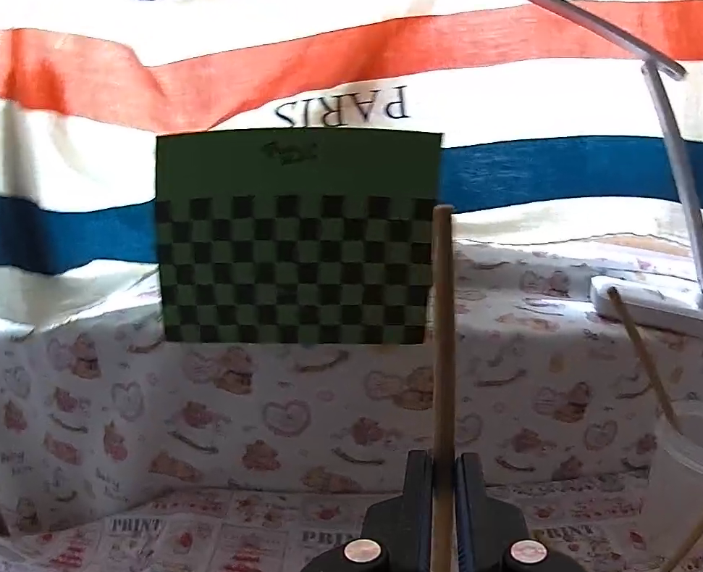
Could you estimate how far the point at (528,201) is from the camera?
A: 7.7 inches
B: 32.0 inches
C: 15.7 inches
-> C: 15.7 inches
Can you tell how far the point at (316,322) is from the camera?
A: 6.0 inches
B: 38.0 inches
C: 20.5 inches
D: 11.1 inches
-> D: 11.1 inches
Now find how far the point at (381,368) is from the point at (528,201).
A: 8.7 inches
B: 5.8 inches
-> A: 8.7 inches
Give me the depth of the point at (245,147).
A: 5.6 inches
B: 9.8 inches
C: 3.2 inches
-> B: 9.8 inches
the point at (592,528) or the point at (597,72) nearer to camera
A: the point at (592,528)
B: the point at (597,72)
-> A: the point at (592,528)
